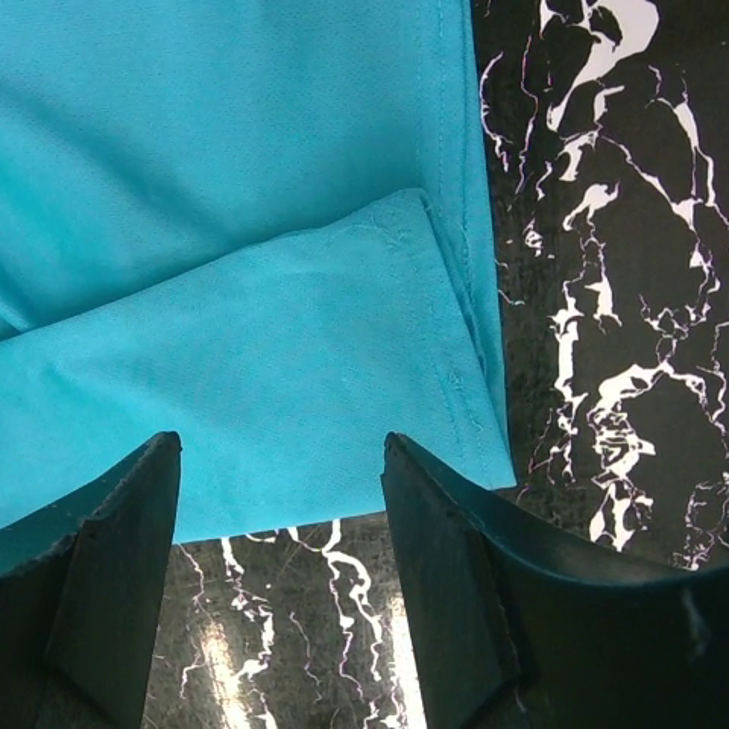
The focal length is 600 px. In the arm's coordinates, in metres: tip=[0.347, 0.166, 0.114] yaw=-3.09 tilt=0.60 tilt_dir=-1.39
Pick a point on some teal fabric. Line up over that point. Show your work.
Teal fabric: pixel (44, 189)
Going straight down, the gripper lands at: (301, 352)
Offset right in the picture ≈ -0.099 m
Offset up in the picture ≈ 0.065 m
Picture right, in the arm's axes = (cos(yaw), sin(yaw)) = (cos(-3.09), sin(-3.09)) = (-0.999, -0.052)
Picture up, in the arm's axes = (-sin(yaw), cos(yaw)) = (0.052, -0.999)
Move = offset right × picture right + offset up × picture up = -0.099 × (-0.999, -0.052) + 0.065 × (0.052, -0.999) = (0.102, -0.060) m
New position = tip + move = (0.347, 0.166) + (0.102, -0.060) = (0.449, 0.106) m
Distance to move = √(0.102² + (-0.060)²) = 0.118 m
Already lined up (within 0.02 m)? 0.118 ≥ 0.02, so no
